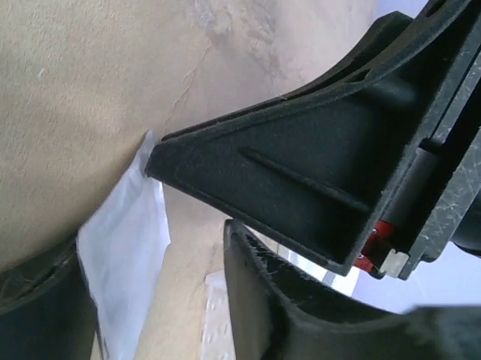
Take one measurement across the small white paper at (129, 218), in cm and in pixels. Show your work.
True size ~ 8.0 cm
Opposite edges: (98, 327), (153, 136)
Size in the image = sqrt((153 - 98)**2 + (327 - 136)**2) = 199 px
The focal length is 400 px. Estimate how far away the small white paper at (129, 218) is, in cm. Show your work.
Depth = focal length * true size / size in the image = 400 * 8.0 / 199 = 16.1 cm
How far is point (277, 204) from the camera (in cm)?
14.4
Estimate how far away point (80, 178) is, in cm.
14.5
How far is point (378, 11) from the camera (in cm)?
64.2
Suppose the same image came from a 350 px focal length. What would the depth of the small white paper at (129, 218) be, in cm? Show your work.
Depth = focal length * true size / size in the image = 350 * 8.0 / 199 = 14.1 cm
